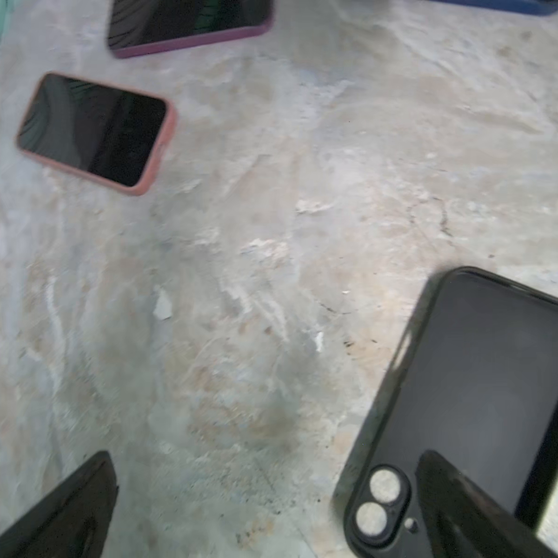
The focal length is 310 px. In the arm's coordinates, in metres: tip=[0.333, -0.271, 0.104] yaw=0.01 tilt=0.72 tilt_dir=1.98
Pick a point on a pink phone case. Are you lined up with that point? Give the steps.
Pink phone case: at (242, 31)
Where the gripper would land if lowered straight down: (312, 411)
Error right in the image ≈ -0.039 m
Error up in the image ≈ 0.251 m
Image right, in the arm's axes = (cos(yaw), sin(yaw)) = (cos(0.01), sin(0.01)) = (1.000, 0.010)
Image up, in the arm's axes = (-sin(yaw), cos(yaw)) = (-0.010, 1.000)
Move = error right · image right + error up · image up = -0.039 · (1.000, 0.010) + 0.251 · (-0.010, 1.000) = (-0.042, 0.251) m
New position = tip + move = (0.333, -0.271) + (-0.042, 0.251) = (0.291, -0.020) m
Length of the move = √((-0.042)² + 0.251²) = 0.254 m
Lined up (within 0.02 m)? 0.254 ≥ 0.02, so no
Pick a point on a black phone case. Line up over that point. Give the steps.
Black phone case: at (488, 401)
Where the gripper would land if lowered straight down: (312, 411)
Error right in the image ≈ 0.090 m
Error up in the image ≈ 0.008 m
Image right, in the arm's axes = (cos(yaw), sin(yaw)) = (cos(0.01), sin(0.01)) = (1.000, 0.010)
Image up, in the arm's axes = (-sin(yaw), cos(yaw)) = (-0.010, 1.000)
Move = error right · image right + error up · image up = 0.090 · (1.000, 0.010) + 0.008 · (-0.010, 1.000) = (0.090, 0.009) m
New position = tip + move = (0.333, -0.271) + (0.090, 0.009) = (0.423, -0.262) m
Length of the move = √(0.090² + 0.009²) = 0.090 m
Lined up before moving (within 0.02 m)? 0.090 ≥ 0.02, so no
